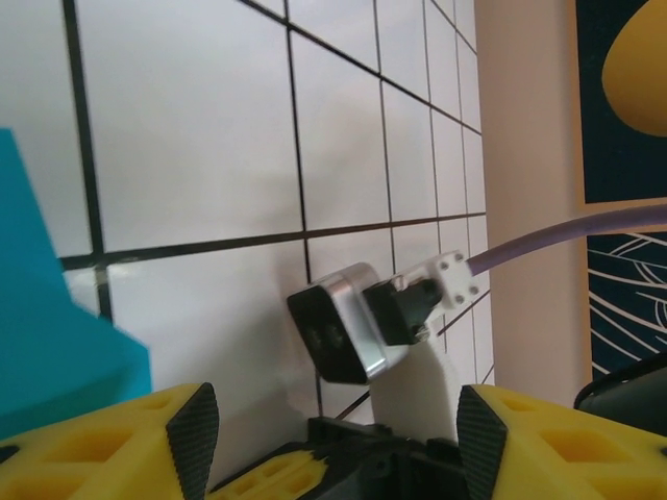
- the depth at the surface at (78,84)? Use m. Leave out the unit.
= 0.114
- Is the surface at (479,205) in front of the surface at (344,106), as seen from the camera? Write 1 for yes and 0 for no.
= 0
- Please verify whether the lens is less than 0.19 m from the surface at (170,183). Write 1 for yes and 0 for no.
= 1
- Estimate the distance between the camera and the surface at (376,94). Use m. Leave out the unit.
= 0.272
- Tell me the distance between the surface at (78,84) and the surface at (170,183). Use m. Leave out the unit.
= 0.038
